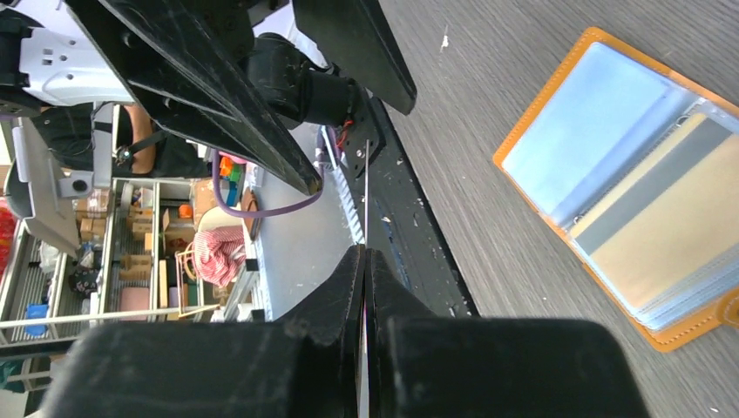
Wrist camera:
1. Work out how far the point at (499, 163) is from the camera's viewpoint.
Around 0.279 m.
2. Please give distance of the point at (362, 18) from the point at (499, 163).
approx 0.172 m
3. What is the depth value of the point at (719, 297)?
Looks like 0.169 m.
4. Seen from the camera, which is farther off, the point at (362, 18) or the point at (698, 303)?
The point at (698, 303) is the farther one.
5. For this photo, is the point at (162, 165) or the point at (460, 65) closer to the camera?
That would be the point at (460, 65).
